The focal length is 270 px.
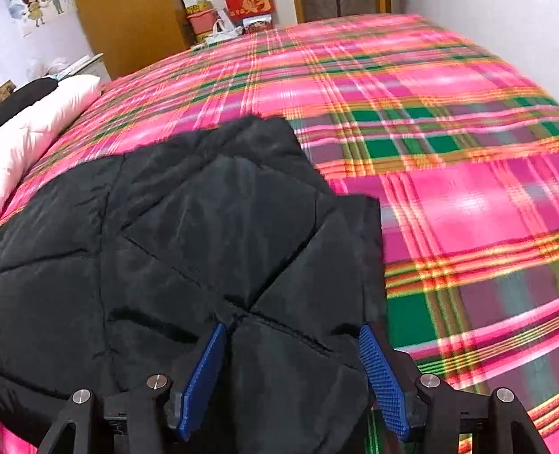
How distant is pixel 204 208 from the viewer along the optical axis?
0.15m

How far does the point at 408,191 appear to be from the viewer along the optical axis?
0.779 ft

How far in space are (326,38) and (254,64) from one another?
24.9cm

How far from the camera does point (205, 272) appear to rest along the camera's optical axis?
0.442 ft

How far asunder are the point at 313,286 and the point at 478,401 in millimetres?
88

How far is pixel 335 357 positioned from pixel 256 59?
2.314 ft

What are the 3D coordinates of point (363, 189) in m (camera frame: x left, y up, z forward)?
(-0.079, 0.037, 0.250)

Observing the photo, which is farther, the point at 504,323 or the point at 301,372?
the point at 504,323

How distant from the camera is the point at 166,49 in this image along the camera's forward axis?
69.14 inches

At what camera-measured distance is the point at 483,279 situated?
0.17 metres

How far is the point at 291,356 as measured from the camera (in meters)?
0.11

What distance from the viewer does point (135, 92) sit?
2.318 ft

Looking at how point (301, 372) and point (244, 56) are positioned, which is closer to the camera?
point (301, 372)

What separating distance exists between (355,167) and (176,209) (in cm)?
18.8

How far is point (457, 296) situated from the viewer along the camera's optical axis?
6.47 inches

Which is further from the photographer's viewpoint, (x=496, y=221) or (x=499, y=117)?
(x=499, y=117)

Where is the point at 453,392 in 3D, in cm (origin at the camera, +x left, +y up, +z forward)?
(-5.1, -4.7, 5.7)

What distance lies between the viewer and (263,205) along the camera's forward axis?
0.15 metres

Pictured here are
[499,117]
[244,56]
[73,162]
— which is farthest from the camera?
[244,56]

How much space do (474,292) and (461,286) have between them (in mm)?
13

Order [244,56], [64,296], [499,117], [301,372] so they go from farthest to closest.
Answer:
[244,56], [499,117], [64,296], [301,372]

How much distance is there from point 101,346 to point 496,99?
53.7 cm

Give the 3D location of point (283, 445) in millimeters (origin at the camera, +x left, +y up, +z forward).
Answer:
(-1, -86, 83)
